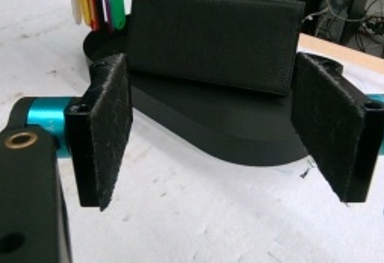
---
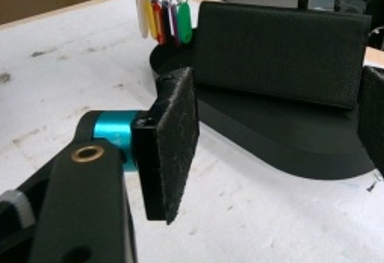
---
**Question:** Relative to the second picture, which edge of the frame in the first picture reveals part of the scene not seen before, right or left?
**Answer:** Right

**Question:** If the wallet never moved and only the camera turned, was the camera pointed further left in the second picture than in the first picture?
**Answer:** Yes

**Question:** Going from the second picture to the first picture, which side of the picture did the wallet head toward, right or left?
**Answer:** Left

